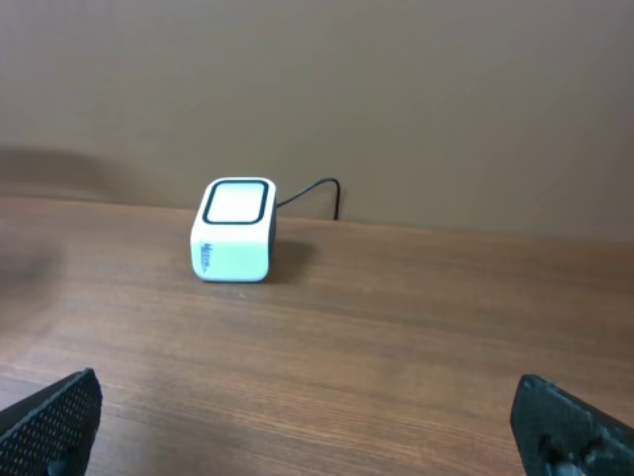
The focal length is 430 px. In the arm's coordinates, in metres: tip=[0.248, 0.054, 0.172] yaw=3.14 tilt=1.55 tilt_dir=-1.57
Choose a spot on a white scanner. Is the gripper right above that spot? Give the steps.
White scanner: pixel (233, 236)
Spot straight below the gripper: below the image
Error right in the image ≈ -0.088 m
Error up in the image ≈ 0.358 m
Image right, in the arm's axes = (cos(yaw), sin(yaw)) = (cos(3.14), sin(3.14)) = (-1.000, 0.002)
Image up, in the arm's axes = (-sin(yaw), cos(yaw)) = (-0.002, -1.000)
Move = error right × image right + error up × image up = -0.088 × (-1.000, 0.002) + 0.358 × (-0.002, -1.000) = (0.087, -0.358) m
Goal = tip + move = (0.248, 0.054) + (0.087, -0.358) = (0.335, -0.304) m
Length of the move = √(0.087² + (-0.358)²) = 0.368 m
Lined up (within 0.02 m)? 0.368 ≥ 0.02, so no
